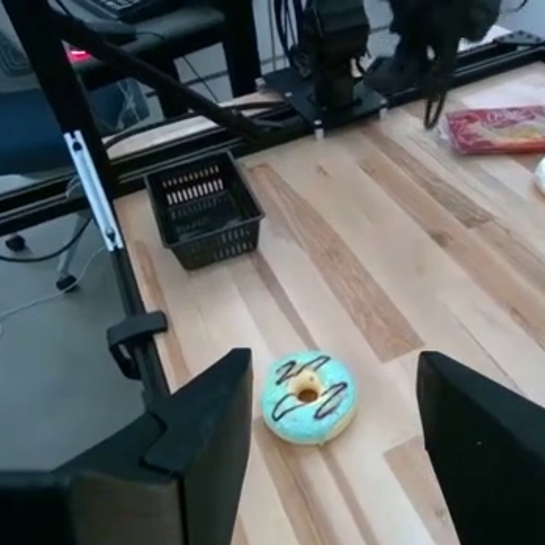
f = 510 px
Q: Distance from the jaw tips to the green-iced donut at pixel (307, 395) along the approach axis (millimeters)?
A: 269mm from the fingertips.
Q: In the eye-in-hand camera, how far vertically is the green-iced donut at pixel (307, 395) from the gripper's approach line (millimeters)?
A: 180mm down in the wrist view.
